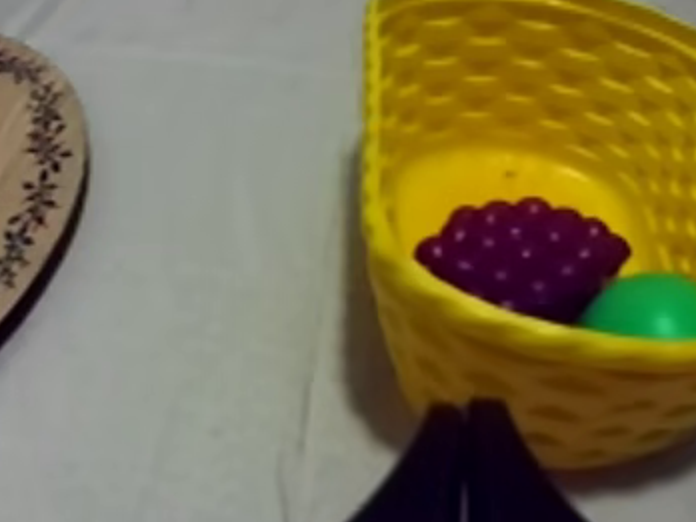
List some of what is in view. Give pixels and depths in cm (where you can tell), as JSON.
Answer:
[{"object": "green fruit", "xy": [657, 309], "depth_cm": 26.9}, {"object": "basket", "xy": [603, 211]}]

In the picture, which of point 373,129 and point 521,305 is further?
point 521,305

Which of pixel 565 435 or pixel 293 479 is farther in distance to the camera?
pixel 293 479

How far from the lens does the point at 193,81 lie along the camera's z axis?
1.415ft

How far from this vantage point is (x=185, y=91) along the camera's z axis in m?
0.425

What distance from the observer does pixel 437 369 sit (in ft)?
0.799

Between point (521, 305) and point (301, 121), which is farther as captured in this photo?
point (301, 121)

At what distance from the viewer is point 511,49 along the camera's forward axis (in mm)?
369

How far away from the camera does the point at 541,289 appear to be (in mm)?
301

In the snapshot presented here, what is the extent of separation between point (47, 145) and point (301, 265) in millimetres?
147

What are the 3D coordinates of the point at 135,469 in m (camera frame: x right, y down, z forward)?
(-0.081, 0.076, 0.276)

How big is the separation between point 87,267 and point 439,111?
0.608 ft

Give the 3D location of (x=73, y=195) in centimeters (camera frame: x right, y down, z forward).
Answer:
(-12.9, -3.0, 34.6)

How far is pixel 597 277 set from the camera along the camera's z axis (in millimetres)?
314

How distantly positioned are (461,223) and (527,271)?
3.7 centimetres

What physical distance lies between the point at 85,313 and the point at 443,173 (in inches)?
7.40

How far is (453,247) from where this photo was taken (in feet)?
1.030

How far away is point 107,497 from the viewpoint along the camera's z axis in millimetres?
267
